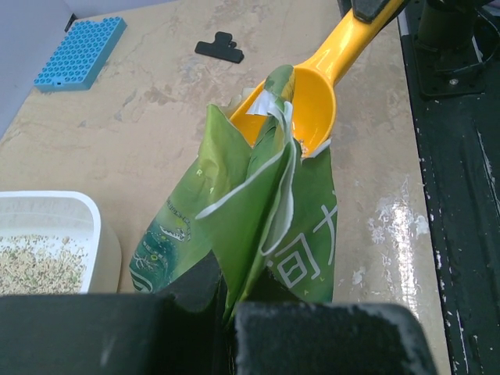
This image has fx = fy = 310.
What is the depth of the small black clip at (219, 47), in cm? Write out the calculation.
Actual size ≈ 4.8 cm
Opposite edges: (217, 58), (224, 32)
Apparent size = √((224 − 217)² + (58 − 32)²) = 27 px
Distance = focal length × actual size ÷ apparent size = 310 × 4.8 ÷ 27 = 55.1 cm
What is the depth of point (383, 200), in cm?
33.8
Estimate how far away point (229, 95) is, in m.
0.47
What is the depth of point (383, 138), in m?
0.38
